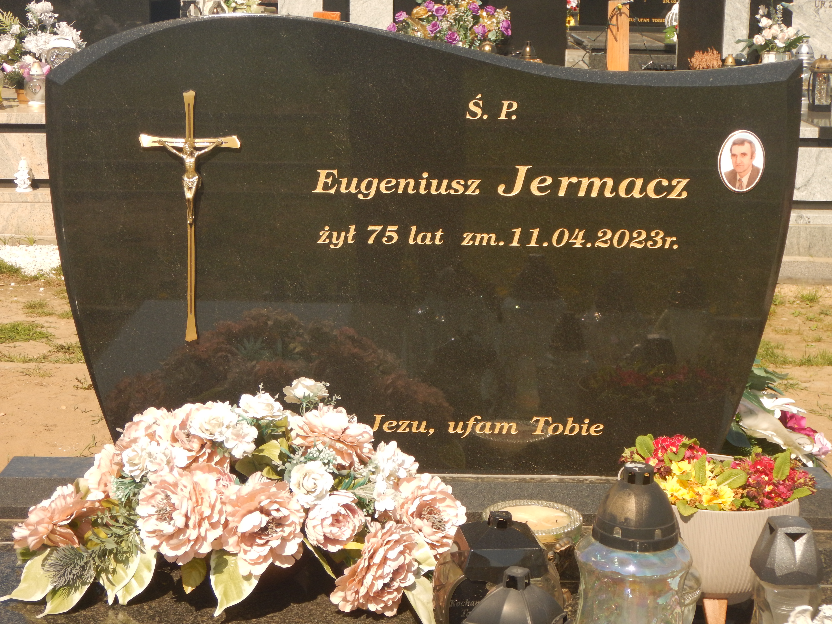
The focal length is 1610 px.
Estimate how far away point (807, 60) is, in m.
7.15
